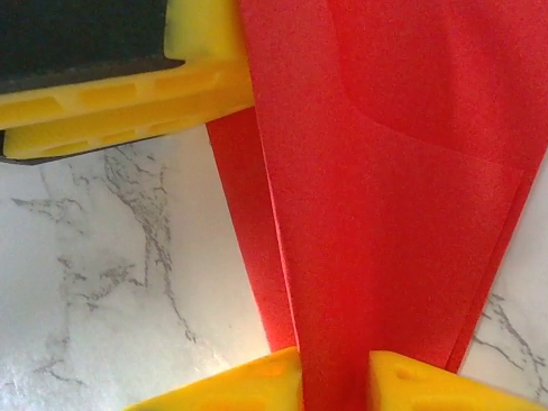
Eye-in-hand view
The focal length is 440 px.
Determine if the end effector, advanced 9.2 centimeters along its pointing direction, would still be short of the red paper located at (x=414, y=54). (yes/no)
no
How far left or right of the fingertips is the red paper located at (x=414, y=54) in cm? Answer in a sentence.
Seen from the wrist camera, the red paper located at (x=414, y=54) is offset from the fingertips by 1.7 centimeters to the right.
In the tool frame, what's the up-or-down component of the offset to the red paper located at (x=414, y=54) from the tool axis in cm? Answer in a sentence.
In the gripper's frame, the red paper located at (x=414, y=54) sits relative to its pointing line, up or down, at 6.0 centimeters up.
